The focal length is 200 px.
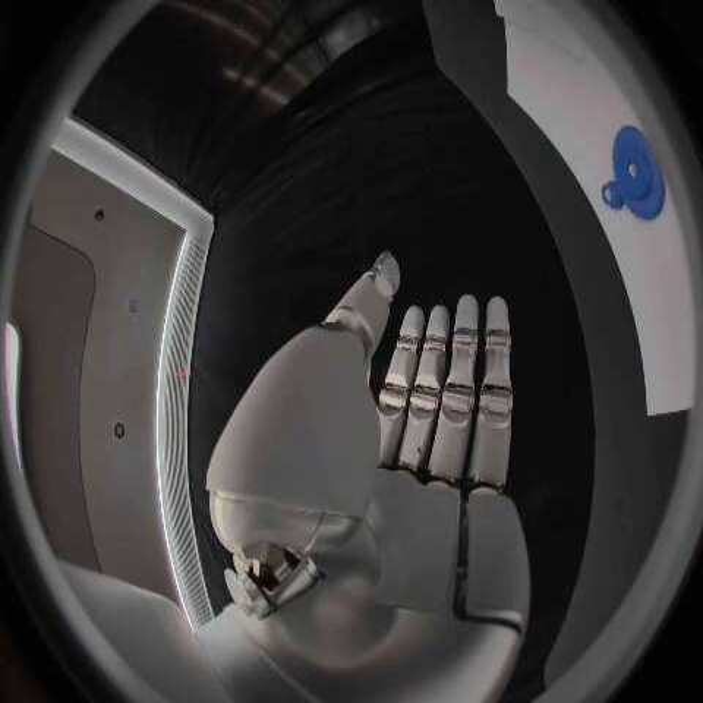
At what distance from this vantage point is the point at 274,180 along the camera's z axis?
99.4 centimetres

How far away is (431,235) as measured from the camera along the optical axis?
537 millimetres

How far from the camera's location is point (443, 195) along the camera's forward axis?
1.726ft

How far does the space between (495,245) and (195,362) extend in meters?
1.829

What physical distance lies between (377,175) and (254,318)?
760 millimetres

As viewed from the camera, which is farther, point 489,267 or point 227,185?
point 227,185

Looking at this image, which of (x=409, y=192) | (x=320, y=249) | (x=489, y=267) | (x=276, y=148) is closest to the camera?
(x=489, y=267)

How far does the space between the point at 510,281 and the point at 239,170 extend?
1707 millimetres

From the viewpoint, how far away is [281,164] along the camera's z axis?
0.984m

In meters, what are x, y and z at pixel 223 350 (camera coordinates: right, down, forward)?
(-0.773, -0.010, 1.033)

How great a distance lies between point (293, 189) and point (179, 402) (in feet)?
4.945

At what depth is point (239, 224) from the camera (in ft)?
3.735

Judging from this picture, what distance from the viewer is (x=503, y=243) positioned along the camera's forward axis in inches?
16.79

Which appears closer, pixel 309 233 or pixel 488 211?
pixel 488 211

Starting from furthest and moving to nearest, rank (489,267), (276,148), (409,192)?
(276,148) > (409,192) > (489,267)

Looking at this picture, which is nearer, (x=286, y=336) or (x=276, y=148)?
(x=286, y=336)

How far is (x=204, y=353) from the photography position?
117.4cm

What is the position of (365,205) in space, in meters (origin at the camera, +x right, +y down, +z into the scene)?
(0.043, -0.439, 0.663)

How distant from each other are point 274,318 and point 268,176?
0.858 metres

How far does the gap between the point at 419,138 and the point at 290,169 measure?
73.4 cm

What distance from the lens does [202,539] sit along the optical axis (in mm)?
1012

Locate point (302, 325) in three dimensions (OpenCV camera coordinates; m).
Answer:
(-0.195, -0.082, 0.737)

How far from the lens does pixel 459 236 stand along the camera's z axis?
494mm
